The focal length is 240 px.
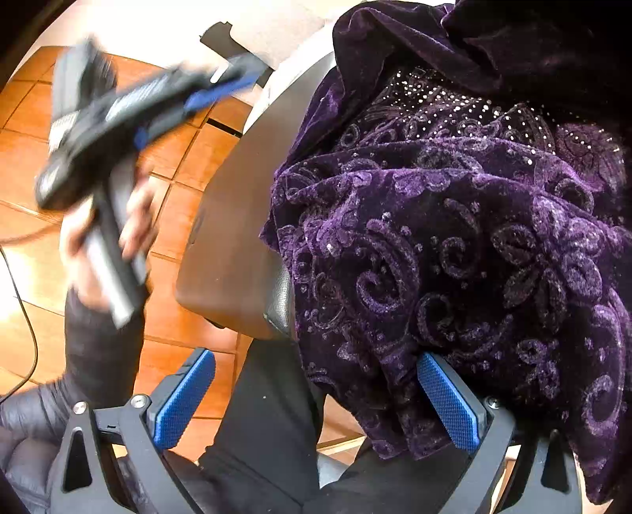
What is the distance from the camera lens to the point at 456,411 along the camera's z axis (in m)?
0.065

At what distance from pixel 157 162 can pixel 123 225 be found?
119.3cm

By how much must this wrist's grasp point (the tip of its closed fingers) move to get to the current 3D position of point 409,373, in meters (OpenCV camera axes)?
(0.042, 0.009, -0.031)

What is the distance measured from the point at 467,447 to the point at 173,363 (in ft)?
3.862

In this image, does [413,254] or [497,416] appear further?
[413,254]

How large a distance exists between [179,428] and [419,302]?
0.105 meters

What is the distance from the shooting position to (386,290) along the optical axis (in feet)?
0.316

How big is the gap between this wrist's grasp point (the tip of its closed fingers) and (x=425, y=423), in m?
0.073

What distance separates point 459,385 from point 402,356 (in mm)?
30

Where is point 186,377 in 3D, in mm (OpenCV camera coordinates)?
(-51, 41, 80)

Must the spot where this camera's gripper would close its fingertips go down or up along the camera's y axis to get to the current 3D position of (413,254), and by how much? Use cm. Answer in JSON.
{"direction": "up", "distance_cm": 4.4}

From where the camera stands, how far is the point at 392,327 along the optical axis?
0.097 metres

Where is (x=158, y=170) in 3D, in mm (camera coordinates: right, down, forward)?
(-790, -517, 954)

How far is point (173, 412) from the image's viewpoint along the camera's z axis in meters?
0.063

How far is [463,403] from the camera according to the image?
0.205 ft

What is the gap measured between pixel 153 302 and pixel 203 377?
106.3cm

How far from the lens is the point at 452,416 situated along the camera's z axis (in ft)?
0.221

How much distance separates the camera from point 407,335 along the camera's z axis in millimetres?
97

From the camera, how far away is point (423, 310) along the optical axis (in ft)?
0.296

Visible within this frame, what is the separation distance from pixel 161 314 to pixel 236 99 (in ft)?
4.618

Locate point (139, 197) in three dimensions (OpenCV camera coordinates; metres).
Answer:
(-0.119, -0.051, 0.126)

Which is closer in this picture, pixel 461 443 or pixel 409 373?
pixel 461 443

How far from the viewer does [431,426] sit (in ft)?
0.291
